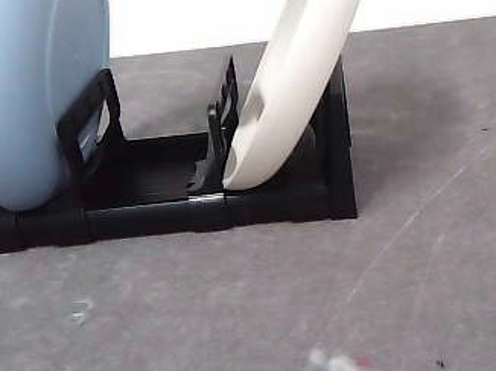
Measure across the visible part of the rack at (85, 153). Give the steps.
Real size ≈ 9.1 cm
Opposite edges: (79, 95), (94, 241)
Apparent size = √((94 − 79)² + (241 − 95)²) = 147 px
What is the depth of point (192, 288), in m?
0.38
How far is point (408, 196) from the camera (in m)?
0.44
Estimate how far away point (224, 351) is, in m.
0.33
